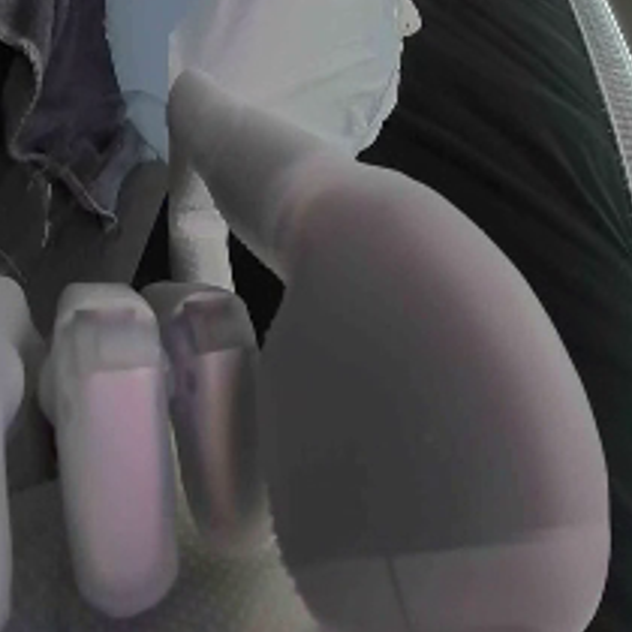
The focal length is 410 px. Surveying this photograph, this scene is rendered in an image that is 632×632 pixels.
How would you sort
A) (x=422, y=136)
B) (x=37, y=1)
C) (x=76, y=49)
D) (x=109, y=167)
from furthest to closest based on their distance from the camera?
(x=422, y=136) > (x=109, y=167) > (x=76, y=49) > (x=37, y=1)

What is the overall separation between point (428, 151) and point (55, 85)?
1.015 meters

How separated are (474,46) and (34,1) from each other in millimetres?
1470

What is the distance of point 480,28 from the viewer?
4.238 ft

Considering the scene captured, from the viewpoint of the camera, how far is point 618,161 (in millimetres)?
1458

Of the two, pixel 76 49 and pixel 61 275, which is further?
pixel 61 275

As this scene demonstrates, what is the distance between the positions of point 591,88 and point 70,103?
82.50 inches

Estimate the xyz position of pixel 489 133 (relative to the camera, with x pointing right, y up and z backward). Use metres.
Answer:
(0.550, 0.438, -1.150)

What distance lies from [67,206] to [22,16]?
4.75 inches

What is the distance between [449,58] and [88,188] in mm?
1271

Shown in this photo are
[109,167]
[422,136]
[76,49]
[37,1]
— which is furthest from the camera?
[422,136]

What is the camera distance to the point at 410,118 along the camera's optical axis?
104.0cm

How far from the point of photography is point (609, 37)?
150.9cm

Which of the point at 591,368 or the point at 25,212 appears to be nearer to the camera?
the point at 25,212

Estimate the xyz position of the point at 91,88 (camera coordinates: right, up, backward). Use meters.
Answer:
(-0.125, 0.100, -0.188)

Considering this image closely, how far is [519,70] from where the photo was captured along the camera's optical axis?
1.317m

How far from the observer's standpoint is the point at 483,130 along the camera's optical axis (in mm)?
1143

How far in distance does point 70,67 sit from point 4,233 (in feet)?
0.259

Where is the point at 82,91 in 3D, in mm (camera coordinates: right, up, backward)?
(-127, 96, -181)

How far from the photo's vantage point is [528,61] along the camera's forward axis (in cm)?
135.9

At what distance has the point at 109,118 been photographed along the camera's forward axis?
0.215m

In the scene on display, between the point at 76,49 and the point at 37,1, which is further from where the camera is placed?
the point at 76,49

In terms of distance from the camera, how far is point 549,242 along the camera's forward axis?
114.7cm
